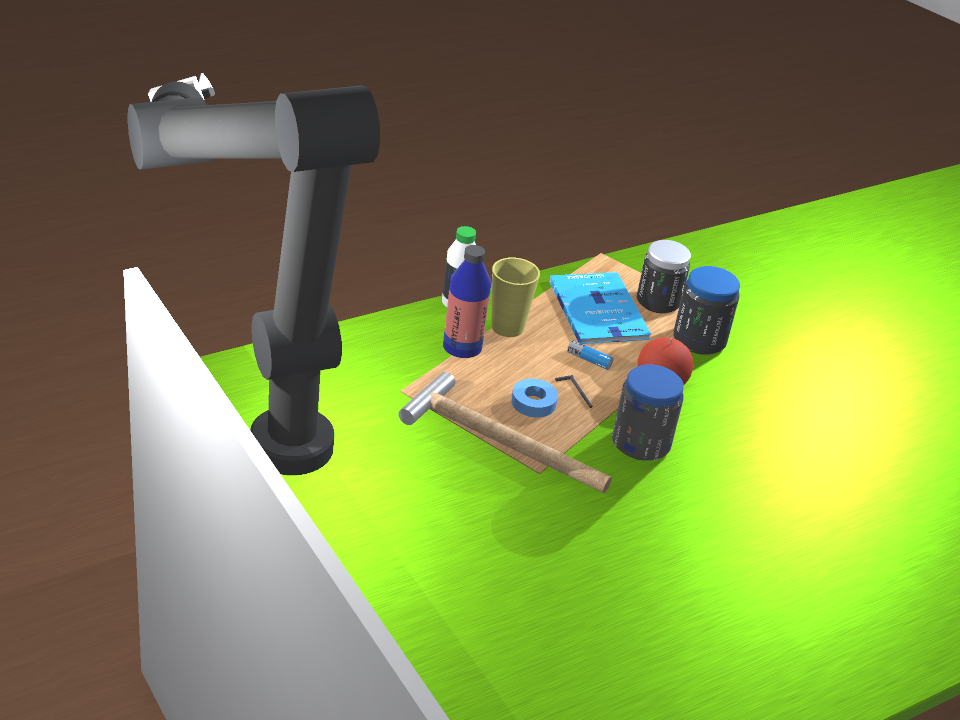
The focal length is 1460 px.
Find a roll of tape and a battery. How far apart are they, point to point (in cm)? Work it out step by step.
Roll of tape: pixel (532, 404), depth ≈ 211.7 cm
Battery: pixel (590, 354), depth ≈ 223.1 cm
Gap across the image ≈ 11.8 cm
Depth gap = 223.1 - 211.7 = 11.4 cm
Straight-line distance = sqrt(gap across the image^2 + depth gap^2) = sqrt(11.8^2 + 11.4^2) = 16.4 cm
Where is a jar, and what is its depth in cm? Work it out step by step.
Location: (707, 310)
Opposite edges: (696, 352), (717, 267)
Size in pixels = sqrt((717 - 696)^2 + (352 - 267)^2) = 88 px
Real size ≈ 13.5 cm
Depth = focal length * real size / size in pixels = 1460 * 13.5 / 88 = 224.0 cm
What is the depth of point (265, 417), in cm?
200.7
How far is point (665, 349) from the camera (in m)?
2.165
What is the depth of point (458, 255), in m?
2.260
